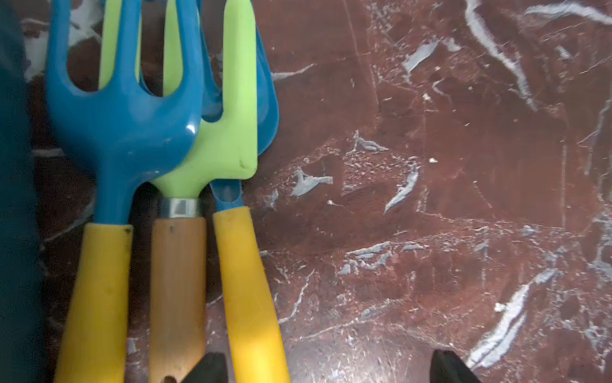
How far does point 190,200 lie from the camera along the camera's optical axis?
0.15m

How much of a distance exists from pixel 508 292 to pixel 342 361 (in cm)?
12.2

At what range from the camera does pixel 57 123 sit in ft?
0.48

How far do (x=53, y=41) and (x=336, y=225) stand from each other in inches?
6.21

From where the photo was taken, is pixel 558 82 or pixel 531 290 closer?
pixel 531 290

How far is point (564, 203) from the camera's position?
0.736 feet

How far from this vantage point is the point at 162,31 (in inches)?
6.84

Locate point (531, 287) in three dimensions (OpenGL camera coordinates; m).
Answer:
(0.157, -0.063, -0.210)

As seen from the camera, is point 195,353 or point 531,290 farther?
point 531,290

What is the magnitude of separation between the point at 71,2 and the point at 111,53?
0.137ft

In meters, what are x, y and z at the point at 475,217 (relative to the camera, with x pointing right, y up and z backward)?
(0.115, -0.016, -0.206)

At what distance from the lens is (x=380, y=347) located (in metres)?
0.18

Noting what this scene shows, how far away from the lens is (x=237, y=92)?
158 millimetres

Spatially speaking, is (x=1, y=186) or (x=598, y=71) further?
(x=598, y=71)

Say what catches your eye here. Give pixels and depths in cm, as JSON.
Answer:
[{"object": "rake", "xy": [254, 320], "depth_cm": 14.6}, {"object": "bench", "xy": [514, 198], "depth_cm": 21.4}]

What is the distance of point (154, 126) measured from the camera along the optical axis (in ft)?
0.46

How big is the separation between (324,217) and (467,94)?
13.2 centimetres

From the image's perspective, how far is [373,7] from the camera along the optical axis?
0.20m
